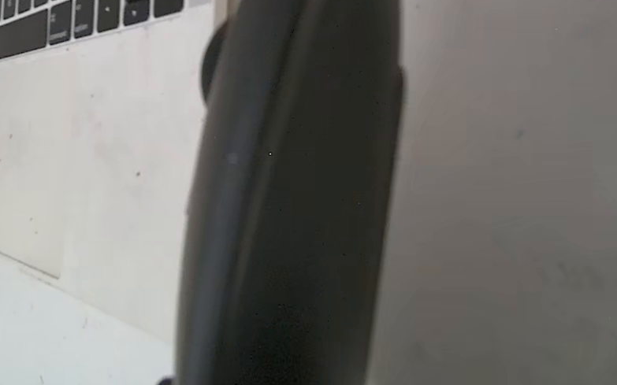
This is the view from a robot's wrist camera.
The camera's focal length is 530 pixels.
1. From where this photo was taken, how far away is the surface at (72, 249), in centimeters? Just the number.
21.1
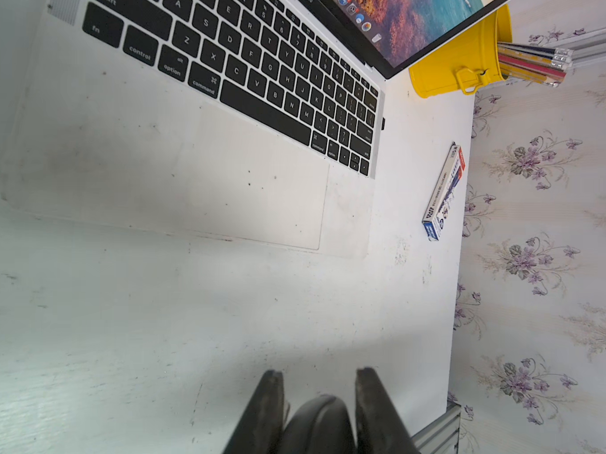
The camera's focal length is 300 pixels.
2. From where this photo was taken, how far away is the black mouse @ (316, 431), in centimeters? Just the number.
7.1
